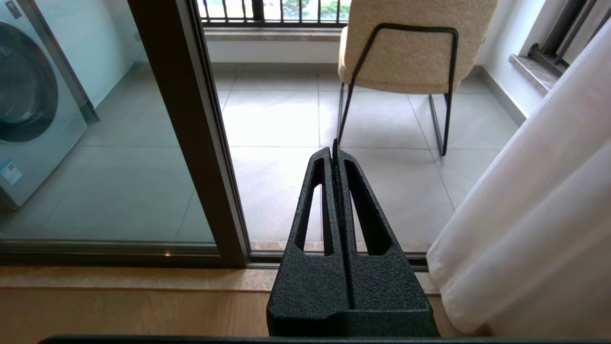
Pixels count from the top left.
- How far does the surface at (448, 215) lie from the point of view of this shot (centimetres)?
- Estimated at 136.7 centimetres.
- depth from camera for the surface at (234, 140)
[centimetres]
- About 173.5 centimetres.
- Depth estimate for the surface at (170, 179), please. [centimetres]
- The surface at (170, 179) sits about 90.8 centimetres away.
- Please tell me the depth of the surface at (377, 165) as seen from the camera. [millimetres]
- Close to 1602 millimetres.
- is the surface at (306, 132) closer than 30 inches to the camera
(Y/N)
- N.
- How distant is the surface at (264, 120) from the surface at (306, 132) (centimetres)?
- Roughly 27.9 centimetres.
